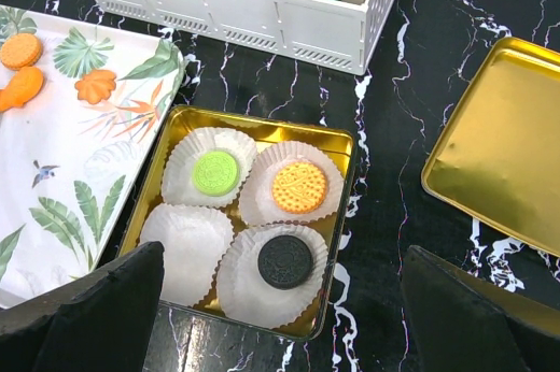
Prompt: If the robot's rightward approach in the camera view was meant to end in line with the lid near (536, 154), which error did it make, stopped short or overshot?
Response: stopped short

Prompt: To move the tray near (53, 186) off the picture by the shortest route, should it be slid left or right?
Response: left

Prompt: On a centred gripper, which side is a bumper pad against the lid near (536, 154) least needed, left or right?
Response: left

